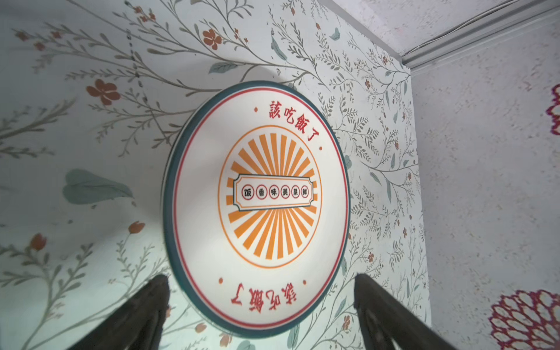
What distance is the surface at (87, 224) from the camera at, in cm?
That's 11.1 cm.
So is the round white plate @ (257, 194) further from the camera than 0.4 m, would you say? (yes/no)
No.
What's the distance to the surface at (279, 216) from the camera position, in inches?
About 6.6 in from the camera.
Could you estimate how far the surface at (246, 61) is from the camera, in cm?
Close to 18.2 cm.
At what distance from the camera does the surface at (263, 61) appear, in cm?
That's 19.4 cm.
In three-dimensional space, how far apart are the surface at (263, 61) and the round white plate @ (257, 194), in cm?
12.5 cm
